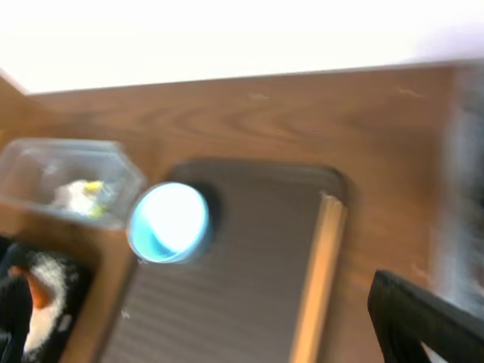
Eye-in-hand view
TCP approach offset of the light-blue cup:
37 cm
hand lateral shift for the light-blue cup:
5 cm left
